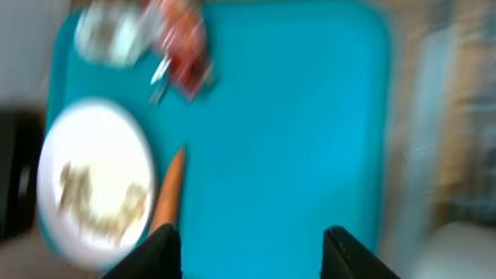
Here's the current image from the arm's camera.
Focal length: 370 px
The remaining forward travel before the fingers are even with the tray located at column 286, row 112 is 24.6 centimeters.
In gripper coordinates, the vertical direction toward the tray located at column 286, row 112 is down.
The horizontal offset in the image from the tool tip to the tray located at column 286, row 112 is 3.3 centimeters to the right.
